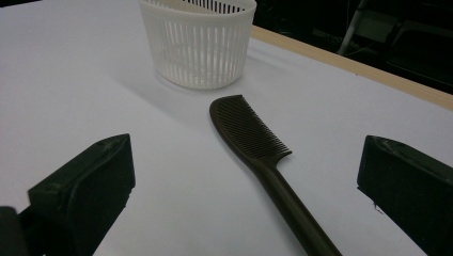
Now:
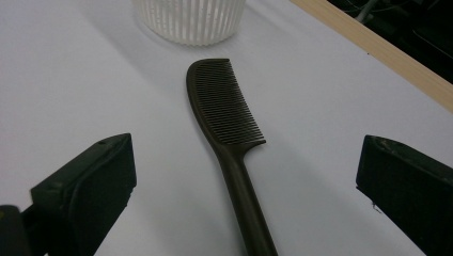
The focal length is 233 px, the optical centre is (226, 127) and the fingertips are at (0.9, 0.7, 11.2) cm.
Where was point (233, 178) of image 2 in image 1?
[272, 183]
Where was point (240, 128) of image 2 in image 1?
[267, 144]
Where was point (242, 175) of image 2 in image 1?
[279, 180]
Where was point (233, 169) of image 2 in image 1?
[269, 176]
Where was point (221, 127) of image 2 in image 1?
[250, 145]
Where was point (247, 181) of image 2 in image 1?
[285, 184]
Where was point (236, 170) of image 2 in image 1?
[273, 176]
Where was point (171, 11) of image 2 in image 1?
[186, 67]
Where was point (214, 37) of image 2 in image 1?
[224, 81]
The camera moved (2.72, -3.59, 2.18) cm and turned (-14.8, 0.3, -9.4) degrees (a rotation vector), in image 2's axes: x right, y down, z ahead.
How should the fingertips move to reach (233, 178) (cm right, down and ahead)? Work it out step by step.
Match in image 1: (272, 183)
Lens distortion: small
Corrected for the turn = (272, 183) rotated by (14.8, -0.3, 9.4) degrees = (265, 128)
Shift in y = 128 - 178 = -50 px
Pixels from centre = 128 - 127 = 1 px
Depth = (focal length * move down - pixels from centre * move ahead) / shift = (233 * (-3.59) - 1 * 2.18) / (-50) = (-836.47 - 2.18) / (-50) = -838.65 / (-50) = 16.8 cm
Right of the camera = (x - centre x) * depth / focal length = (233 - 226) * 16.8 / 233 = 0.5 cm
Down from the camera = (y - centre y) * depth / focal length = (178 - 127) * 16.8 / 233 = 3.7 cm
Offset = (right, down, depth) - fingertips = (0.5, 3.7, 16.8) - (0.9, 0.7, 11.2) = (-0.4, 3.0, 5.6) cm
Would the fingertips close on that exact spot? no
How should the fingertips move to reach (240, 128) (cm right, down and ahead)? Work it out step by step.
Match in image 1: (267, 144)
Lens distortion: small
Corrected for the turn = (267, 144) rotated by (14.8, -0.3, 9.4) degrees = (268, 90)
Shift in y = 90 - 128 = -38 px
Pixels from centre = 90 - 127 = -37 px
Depth = (focal length * move down - pixels from centre * move ahead) / shift = (233 * (-3.59) - (-37) * 2.18) / (-38) = (-836.47 - (-80.66)) / (-38) = -755.81 / (-38) = 19.9 cm
Right of the camera = (x - centre x) * depth / focal length = (240 - 226) * 19.9 / 233 = 1.2 cm
Down from the camera = (y - centre y) * depth / focal length = (128 - 127) * 19.9 / 233 = 0.1 cm
Offset = (right, down, depth) - fingertips = (1.2, 0.1, 19.9) - (0.9, 0.7, 11.2) = (0.3, -0.6, 8.7) cm
Would the fingertips close on that exact spot? no
